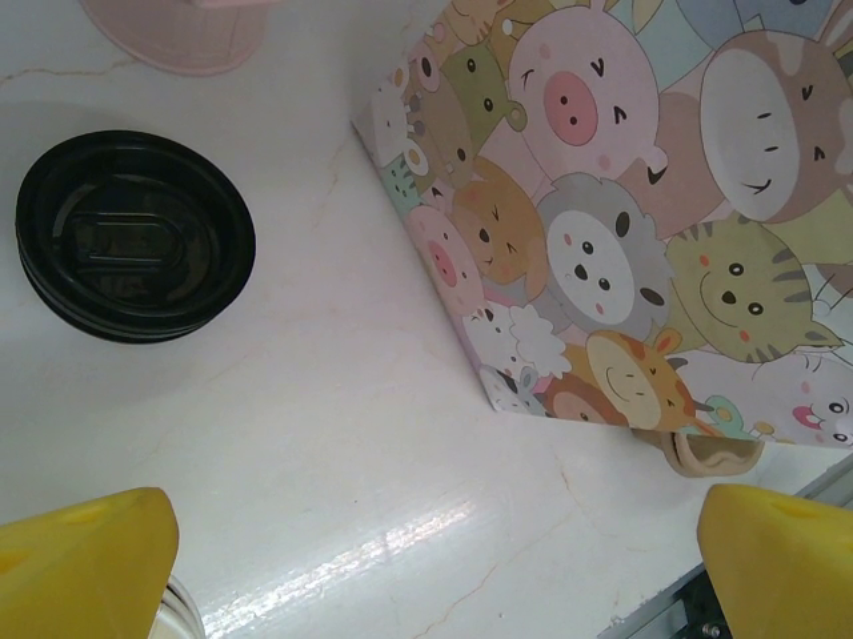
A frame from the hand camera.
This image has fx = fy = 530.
Prompt: Describe the black round lid's position with the gripper's fingertips as the reference point: three values x, y, z in cm, camera axes x right, y down, z forward.
Response: (-13.0, -7.3, 13.8)

